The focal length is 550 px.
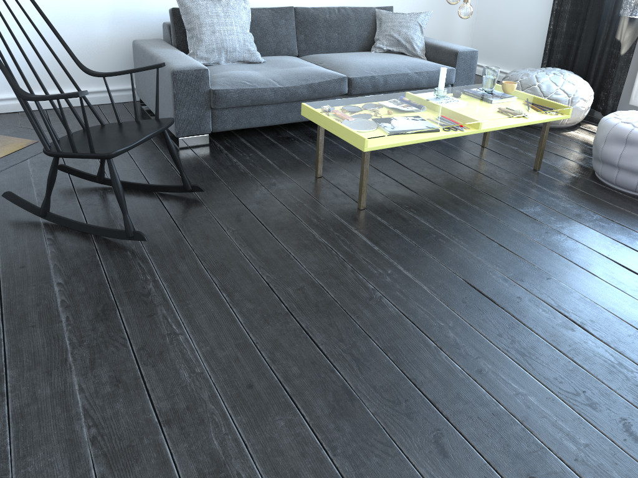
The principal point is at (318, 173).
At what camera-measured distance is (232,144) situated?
3.42m

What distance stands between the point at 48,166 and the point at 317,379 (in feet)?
6.85

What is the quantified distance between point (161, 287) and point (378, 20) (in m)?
3.20

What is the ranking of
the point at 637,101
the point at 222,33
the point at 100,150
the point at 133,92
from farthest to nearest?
the point at 637,101, the point at 222,33, the point at 133,92, the point at 100,150

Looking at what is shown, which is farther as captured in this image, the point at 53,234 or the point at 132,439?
the point at 53,234

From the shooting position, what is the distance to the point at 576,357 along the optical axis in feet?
5.75

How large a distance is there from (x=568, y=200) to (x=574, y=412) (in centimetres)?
155

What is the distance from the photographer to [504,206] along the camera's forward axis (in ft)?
9.07

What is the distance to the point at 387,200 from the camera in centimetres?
277

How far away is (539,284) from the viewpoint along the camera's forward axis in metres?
2.13

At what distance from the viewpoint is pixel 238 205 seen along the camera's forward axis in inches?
104

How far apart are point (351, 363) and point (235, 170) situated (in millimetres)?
1584

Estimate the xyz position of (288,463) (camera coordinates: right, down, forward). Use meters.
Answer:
(-0.08, 0.71, 1.35)

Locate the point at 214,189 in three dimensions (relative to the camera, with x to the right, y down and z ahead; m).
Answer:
(-0.53, 0.08, 2.79)

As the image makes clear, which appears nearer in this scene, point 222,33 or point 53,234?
point 53,234

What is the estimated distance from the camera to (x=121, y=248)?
7.33ft

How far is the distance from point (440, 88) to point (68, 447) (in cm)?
247

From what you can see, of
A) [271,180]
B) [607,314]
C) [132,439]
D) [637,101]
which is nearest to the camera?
[132,439]

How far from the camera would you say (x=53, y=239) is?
2.27 meters

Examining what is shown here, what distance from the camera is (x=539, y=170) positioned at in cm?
325

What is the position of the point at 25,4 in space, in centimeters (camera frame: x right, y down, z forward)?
(-193, -112, 361)

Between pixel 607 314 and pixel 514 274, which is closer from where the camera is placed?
pixel 607 314

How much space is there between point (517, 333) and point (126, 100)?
331cm
